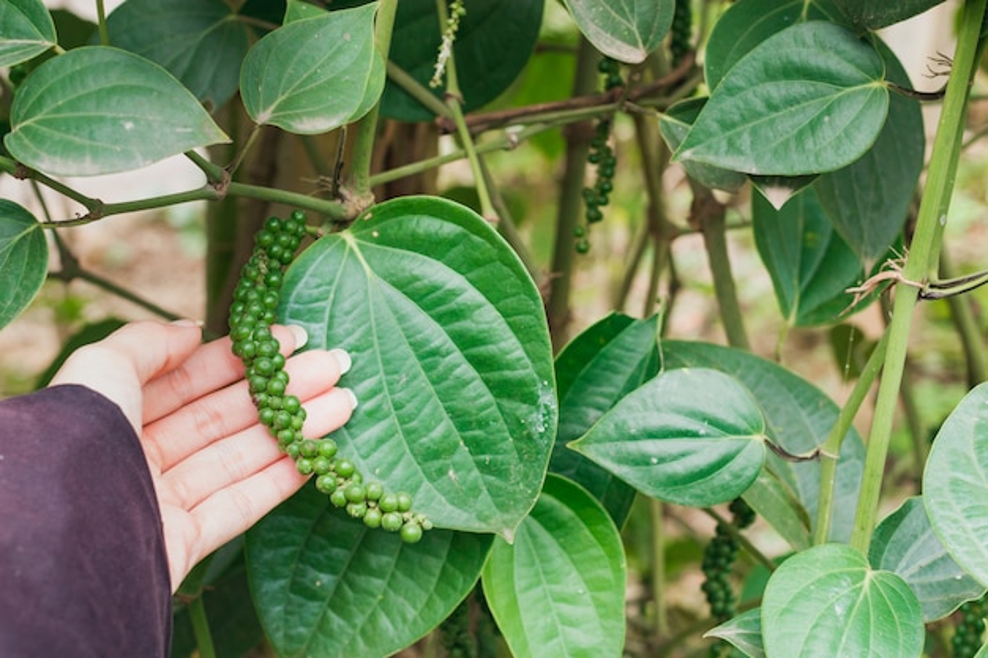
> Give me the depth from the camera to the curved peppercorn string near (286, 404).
about 55.3 cm
